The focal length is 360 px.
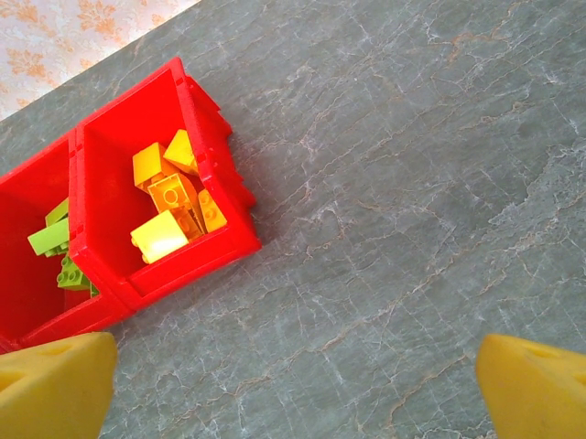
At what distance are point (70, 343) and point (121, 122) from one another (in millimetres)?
300

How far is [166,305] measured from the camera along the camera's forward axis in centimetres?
31.4

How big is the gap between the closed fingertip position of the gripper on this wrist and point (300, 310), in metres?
0.17

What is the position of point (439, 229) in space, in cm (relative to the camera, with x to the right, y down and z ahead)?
(9.9, 0.9, 24.6)

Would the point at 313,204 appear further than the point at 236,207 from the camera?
Yes

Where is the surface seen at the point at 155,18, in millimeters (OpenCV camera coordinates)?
(-207, -290, 519)

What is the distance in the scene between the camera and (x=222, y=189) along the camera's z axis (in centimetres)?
24.8

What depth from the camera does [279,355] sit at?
0.26 m

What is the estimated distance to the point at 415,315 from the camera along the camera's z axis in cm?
23.2

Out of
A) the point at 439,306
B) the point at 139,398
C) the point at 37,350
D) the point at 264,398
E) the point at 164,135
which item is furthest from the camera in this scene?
the point at 164,135

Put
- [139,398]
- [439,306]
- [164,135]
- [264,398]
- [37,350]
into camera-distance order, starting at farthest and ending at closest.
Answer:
[164,135] > [139,398] > [264,398] > [439,306] > [37,350]

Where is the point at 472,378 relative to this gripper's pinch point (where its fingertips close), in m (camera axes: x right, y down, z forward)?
(0.102, 0.059, 0.114)

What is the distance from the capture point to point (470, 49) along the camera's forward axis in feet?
0.95

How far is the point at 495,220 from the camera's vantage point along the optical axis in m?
0.23

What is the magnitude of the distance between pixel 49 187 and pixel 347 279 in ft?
1.06

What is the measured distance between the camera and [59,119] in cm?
51.2

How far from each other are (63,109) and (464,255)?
0.56m

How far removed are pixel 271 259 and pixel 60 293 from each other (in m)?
0.24

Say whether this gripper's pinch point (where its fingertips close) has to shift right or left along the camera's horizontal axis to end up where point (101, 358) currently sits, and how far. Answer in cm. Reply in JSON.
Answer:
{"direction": "left", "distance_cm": 4.8}

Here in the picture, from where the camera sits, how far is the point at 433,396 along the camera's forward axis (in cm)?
21.1

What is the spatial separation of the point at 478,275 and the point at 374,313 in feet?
0.23

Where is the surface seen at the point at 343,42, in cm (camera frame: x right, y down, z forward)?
(4.6, -16.9, 34.6)

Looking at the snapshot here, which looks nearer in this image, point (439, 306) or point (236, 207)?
point (439, 306)

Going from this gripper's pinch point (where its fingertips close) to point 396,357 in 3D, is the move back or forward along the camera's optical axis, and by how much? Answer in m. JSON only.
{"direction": "forward", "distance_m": 0.134}

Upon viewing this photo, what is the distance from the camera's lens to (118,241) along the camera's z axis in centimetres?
30.5

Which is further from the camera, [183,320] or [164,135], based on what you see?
[164,135]

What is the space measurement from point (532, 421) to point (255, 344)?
0.22 metres
